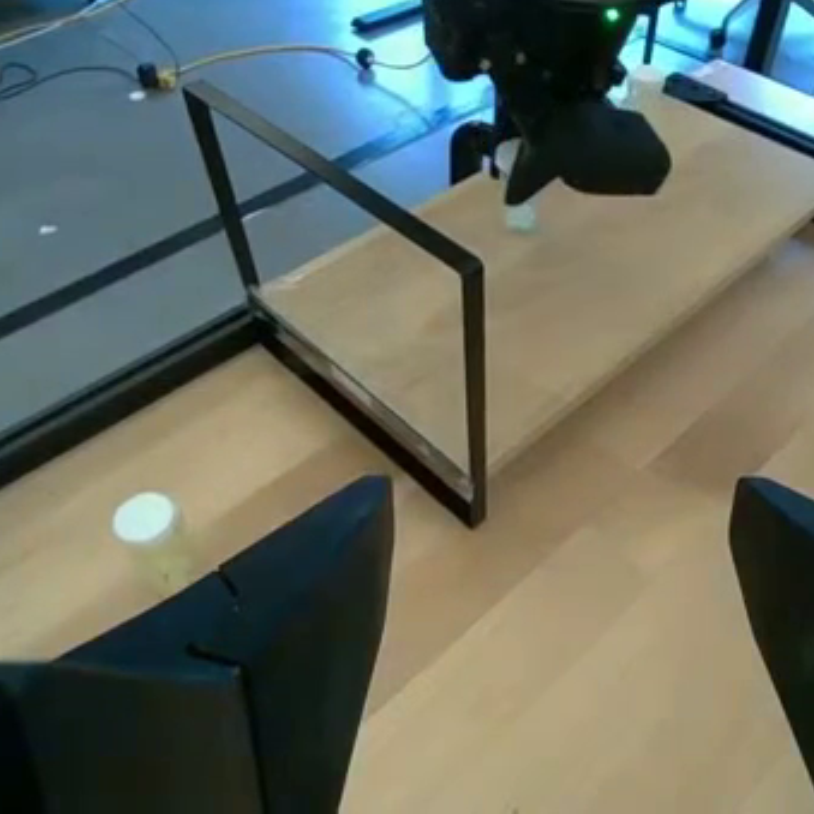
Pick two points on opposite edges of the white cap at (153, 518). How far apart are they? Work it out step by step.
True span ~ 2.9 cm
Edge pixels: (114, 518), (178, 518)
Span in the image = 178 - 114 = 64 px
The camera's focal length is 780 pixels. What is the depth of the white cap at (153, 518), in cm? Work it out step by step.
Depth = focal length * true span / span in the image = 780 * 2.9 / 64 = 35.3 cm
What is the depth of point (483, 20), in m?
0.380
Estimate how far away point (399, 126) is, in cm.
235.0
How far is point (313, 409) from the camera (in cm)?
47.8
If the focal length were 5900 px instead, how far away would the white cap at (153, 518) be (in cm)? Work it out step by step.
Depth = focal length * true span / span in the image = 5900 * 2.9 / 64 = 267.3 cm
